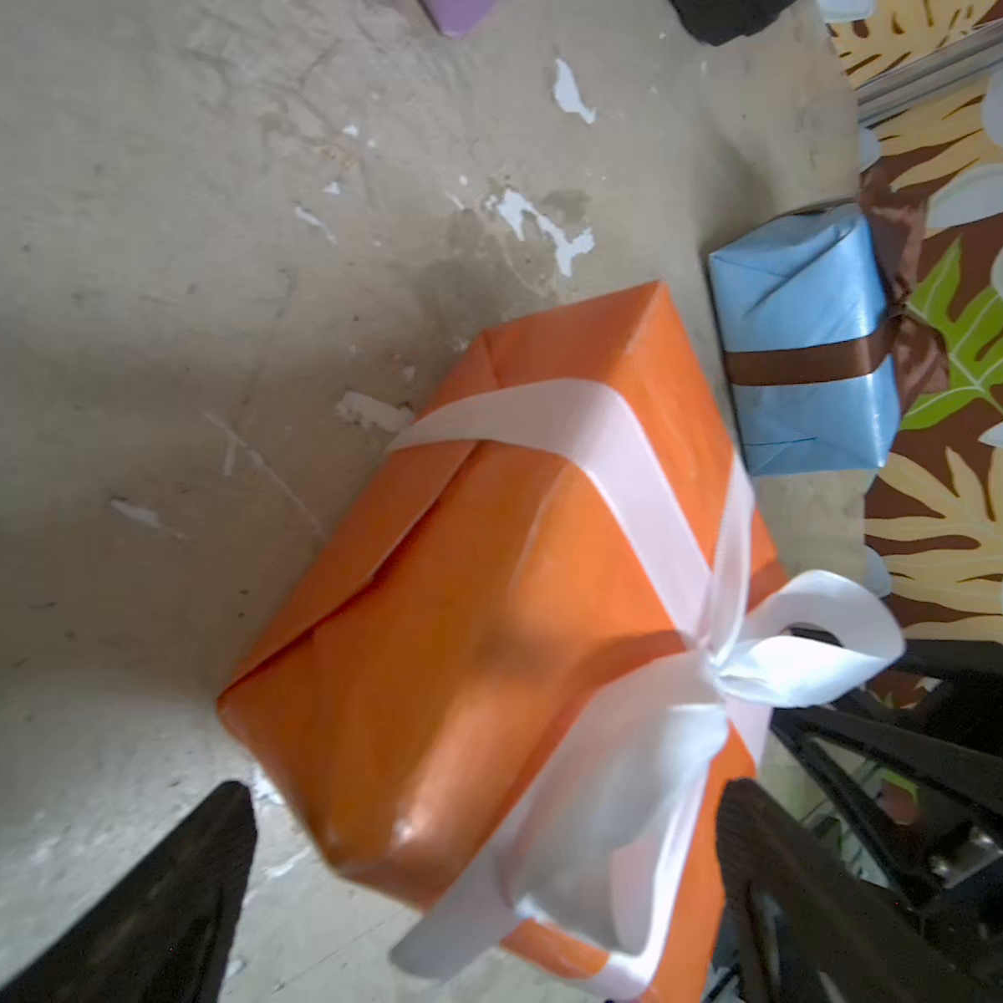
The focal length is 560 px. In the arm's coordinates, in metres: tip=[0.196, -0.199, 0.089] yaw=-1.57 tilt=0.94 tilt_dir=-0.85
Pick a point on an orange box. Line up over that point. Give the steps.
Orange box: pixel (474, 603)
Spot straight below the gripper: (496, 814)
Gap right in the image ≈ -0.001 m
Gap up in the image ≈ 0.032 m
Image right, in the arm's axes = (cos(yaw), sin(yaw)) = (cos(-1.57), sin(-1.57)) = (0.001, -1.000)
Image up, in the arm's axes = (-sin(yaw), cos(yaw)) = (1.000, 0.001)
Move = gap right × image right + gap up × image up = -0.001 × (0.001, -1.000) + 0.032 × (1.000, 0.001) = (0.032, 0.001) m
Goal = tip + move = (0.196, -0.199) + (0.032, 0.001) = (0.228, -0.198) m
Distance to move = √(0.032² + 0.001²) = 0.032 m
Lined up already (within 0.02 m)? 0.032 ≥ 0.02, so no
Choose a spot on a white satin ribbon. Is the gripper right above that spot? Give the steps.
White satin ribbon: pixel (658, 733)
Spot straight below the gripper: (496, 814)
Gap right in the image ≈ 0.028 m
Gap up in the image ≈ 0.009 m
Image right, in the arm's axes = (cos(yaw), sin(yaw)) = (cos(-1.57), sin(-1.57)) = (0.001, -1.000)
Image up, in the arm's axes = (-sin(yaw), cos(yaw)) = (1.000, 0.001)
Move = gap right × image right + gap up × image up = 0.028 × (0.001, -1.000) + 0.009 × (1.000, 0.001) = (0.009, -0.028) m
Goal = tip + move = (0.196, -0.199) + (0.009, -0.028) = (0.205, -0.227) m
Distance to move = √(0.009² + (-0.028)²) = 0.029 m
Lined up (within 0.02 m)? 0.029 ≥ 0.02, so no
